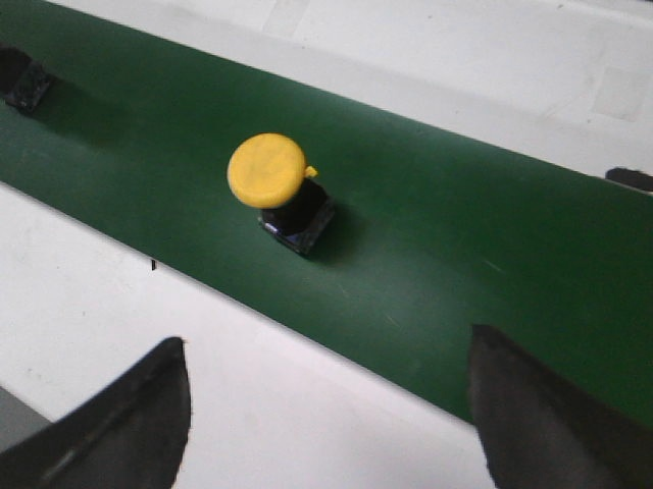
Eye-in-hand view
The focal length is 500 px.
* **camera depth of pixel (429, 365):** 26.3cm.
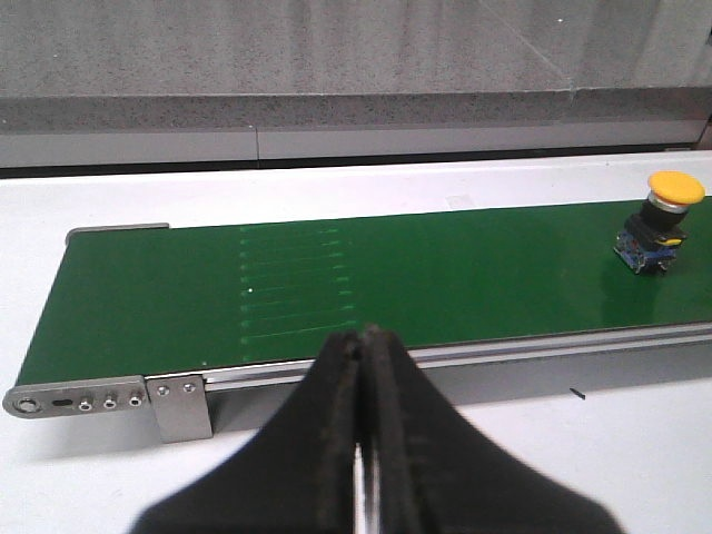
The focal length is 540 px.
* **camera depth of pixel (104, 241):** 43.3cm.
